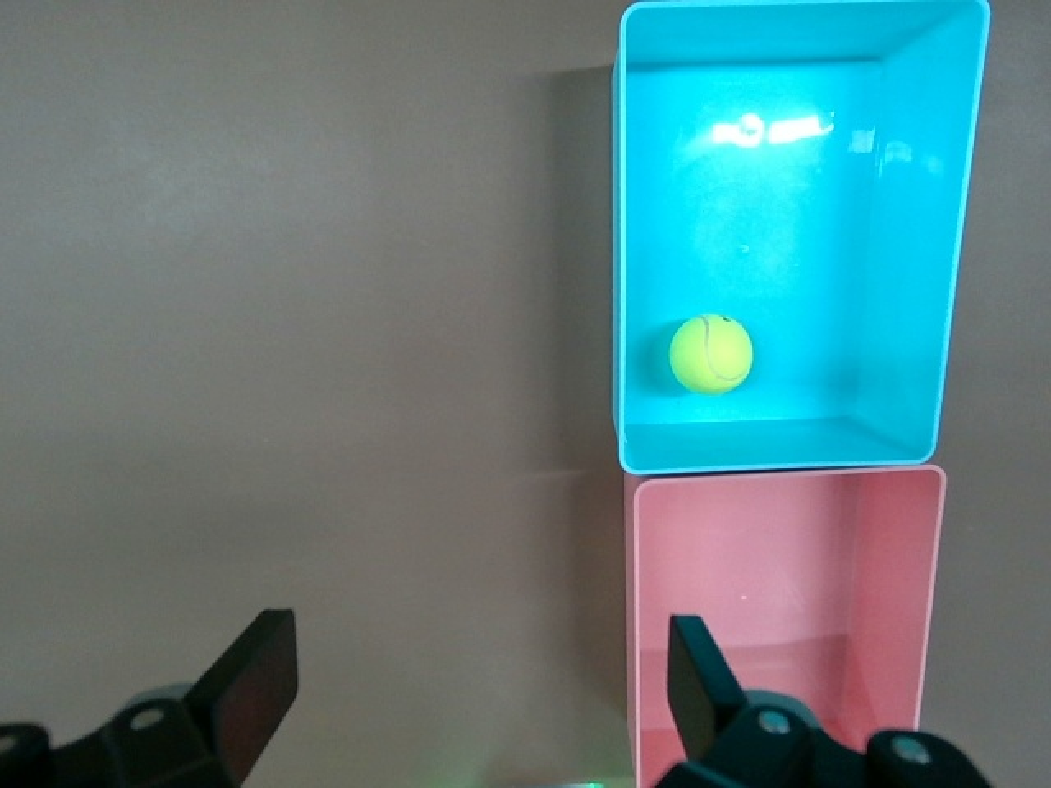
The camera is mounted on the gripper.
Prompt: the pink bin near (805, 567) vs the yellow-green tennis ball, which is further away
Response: The pink bin

